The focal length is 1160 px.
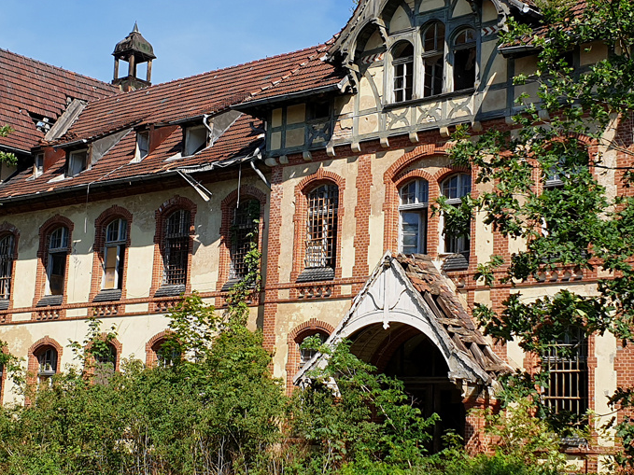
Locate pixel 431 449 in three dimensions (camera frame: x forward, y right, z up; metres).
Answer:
(20.47, 2.04, -3.76)

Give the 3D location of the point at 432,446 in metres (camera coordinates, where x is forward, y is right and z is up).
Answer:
(20.47, 2.06, -3.71)

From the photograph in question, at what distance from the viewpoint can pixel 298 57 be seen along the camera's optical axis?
26.5 metres

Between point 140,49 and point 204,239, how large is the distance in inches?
570

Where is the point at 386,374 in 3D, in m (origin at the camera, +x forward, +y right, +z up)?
(20.55, 1.23, -2.44)

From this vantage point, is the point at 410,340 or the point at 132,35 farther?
the point at 132,35

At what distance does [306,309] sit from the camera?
21.6 m

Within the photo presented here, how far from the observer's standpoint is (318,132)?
21.9 m

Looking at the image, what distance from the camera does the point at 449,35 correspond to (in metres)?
20.1

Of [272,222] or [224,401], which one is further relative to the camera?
[272,222]

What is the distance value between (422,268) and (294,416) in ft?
11.2

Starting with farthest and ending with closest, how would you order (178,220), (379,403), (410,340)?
(178,220) > (410,340) > (379,403)

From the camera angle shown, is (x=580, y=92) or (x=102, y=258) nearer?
(x=580, y=92)

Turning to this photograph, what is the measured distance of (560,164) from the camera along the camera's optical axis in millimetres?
10258

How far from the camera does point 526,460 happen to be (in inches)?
640

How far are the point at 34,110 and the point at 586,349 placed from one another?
19618 mm

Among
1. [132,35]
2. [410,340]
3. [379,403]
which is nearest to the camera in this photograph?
[379,403]

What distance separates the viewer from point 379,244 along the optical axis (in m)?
20.7

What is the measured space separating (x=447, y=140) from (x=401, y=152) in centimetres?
108

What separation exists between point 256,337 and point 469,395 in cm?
535

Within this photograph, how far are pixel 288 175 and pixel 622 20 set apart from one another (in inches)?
492

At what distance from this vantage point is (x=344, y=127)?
21.5m

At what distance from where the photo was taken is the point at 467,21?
65.4 feet
